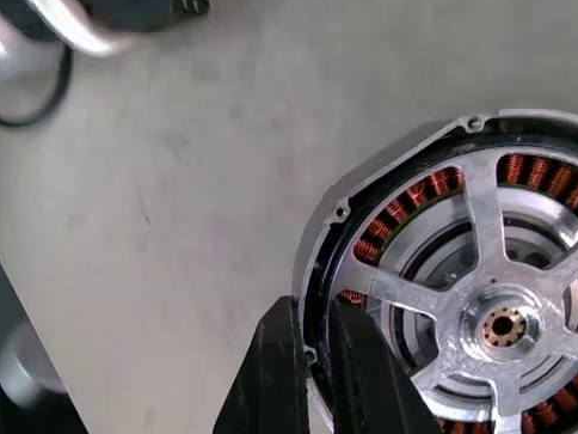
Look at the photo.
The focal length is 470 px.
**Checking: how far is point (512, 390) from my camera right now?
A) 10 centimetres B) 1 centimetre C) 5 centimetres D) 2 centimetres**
A)

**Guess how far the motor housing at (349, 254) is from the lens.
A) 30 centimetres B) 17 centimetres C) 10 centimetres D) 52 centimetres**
C)

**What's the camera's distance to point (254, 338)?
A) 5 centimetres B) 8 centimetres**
B)

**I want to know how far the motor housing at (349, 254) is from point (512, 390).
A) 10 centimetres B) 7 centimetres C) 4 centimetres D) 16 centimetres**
C)

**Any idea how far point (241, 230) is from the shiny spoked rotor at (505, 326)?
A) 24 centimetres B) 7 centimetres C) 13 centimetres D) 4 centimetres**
C)

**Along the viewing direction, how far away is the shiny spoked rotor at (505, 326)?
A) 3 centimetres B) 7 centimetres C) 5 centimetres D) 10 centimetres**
D)

